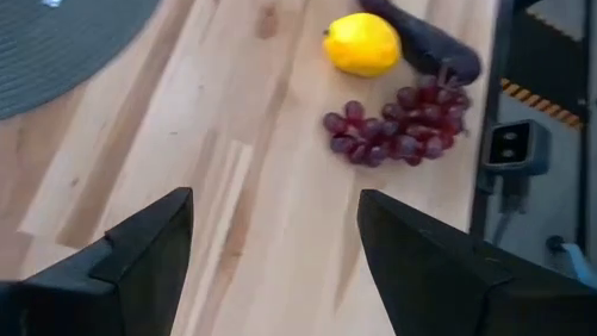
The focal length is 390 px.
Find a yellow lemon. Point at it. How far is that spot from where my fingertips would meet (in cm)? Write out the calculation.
Where the fingertips would meet: at (283, 208), depth: about 11.0 cm
Yellow lemon: at (362, 45), depth: about 31.7 cm
Forward = object depth - fingertip depth = 31.7 - 11.0 = 20.7 cm
Right of the fingertips: about 8.4 cm
Down from the fingertips: about -9.7 cm
Distance = sqrt(forward^2 + right^2 + down^2) = sqrt(20.7^2 + 8.4^2 + (-9.7)^2) = 24.4 cm
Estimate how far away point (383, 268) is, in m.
0.09
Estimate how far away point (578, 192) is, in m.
1.68
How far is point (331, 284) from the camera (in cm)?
30.7
